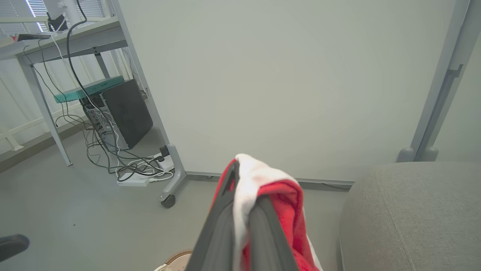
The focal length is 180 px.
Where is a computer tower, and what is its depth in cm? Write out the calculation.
Position in the image: (119, 101)
Opposite edges: (107, 88), (131, 148)
Apparent size = √((131 − 107)² + (148 − 88)²) = 65 px
Real size ≈ 47.3 cm
Distance = focal length × real size / apparent size = 180 × 47.3 / 65 = 131.0 cm
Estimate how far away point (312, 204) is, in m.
0.774
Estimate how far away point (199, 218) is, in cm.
78.9
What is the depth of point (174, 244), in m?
0.699
